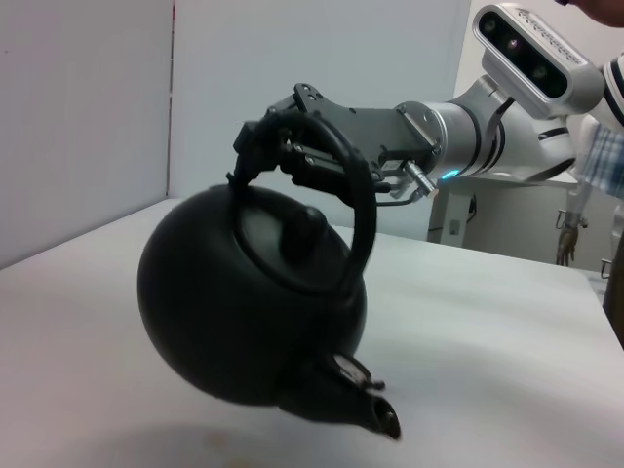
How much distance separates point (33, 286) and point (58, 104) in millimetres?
198

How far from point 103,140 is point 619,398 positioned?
60.0 centimetres

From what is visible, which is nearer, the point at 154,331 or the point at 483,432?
the point at 154,331

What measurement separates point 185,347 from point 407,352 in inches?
11.04

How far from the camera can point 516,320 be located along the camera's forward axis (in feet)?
1.97

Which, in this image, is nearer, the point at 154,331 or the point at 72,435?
the point at 154,331

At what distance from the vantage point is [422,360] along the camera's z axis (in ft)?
1.65

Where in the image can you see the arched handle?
(362, 209)

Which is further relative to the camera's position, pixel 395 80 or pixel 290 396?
pixel 395 80

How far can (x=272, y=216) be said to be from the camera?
0.29 meters

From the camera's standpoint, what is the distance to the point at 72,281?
0.58m

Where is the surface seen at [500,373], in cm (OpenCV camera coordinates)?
(16.2, 11.4, 49.5)

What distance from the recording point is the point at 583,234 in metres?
2.35

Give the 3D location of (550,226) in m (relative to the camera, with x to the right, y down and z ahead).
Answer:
(0.972, -0.038, 2.373)

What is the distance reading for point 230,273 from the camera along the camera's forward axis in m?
0.27

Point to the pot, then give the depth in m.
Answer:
(245, 302), 0.266 m

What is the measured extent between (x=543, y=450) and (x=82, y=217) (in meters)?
0.55

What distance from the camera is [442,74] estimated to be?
0.76m

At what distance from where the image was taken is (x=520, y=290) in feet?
2.24
